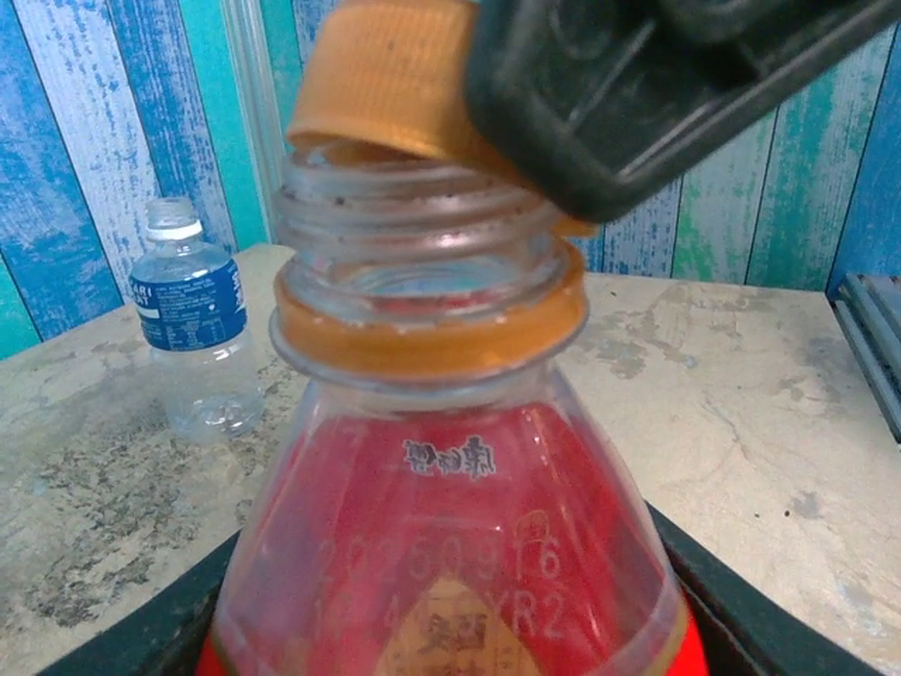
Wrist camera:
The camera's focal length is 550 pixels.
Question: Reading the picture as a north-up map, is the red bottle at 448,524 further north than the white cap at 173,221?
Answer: no

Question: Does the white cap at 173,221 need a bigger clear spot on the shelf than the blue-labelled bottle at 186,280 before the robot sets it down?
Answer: no

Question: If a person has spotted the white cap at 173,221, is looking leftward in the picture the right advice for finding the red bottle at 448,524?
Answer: no

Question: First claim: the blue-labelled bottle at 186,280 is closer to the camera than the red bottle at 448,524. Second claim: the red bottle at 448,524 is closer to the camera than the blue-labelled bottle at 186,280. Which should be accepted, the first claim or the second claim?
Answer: the second claim

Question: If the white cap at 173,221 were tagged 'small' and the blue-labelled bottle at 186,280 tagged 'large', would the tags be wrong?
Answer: no

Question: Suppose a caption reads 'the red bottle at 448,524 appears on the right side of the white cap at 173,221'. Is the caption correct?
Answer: yes

